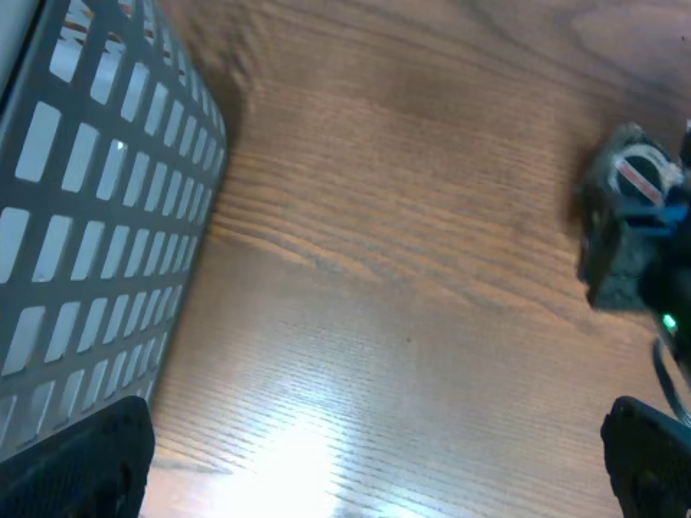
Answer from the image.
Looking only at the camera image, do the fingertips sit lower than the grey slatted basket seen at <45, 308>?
Yes
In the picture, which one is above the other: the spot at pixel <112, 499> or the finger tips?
The finger tips
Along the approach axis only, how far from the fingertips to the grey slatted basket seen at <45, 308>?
Roughly 8.8 cm
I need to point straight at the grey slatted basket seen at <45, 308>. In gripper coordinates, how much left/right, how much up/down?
13.2 cm left / 2.7 cm down
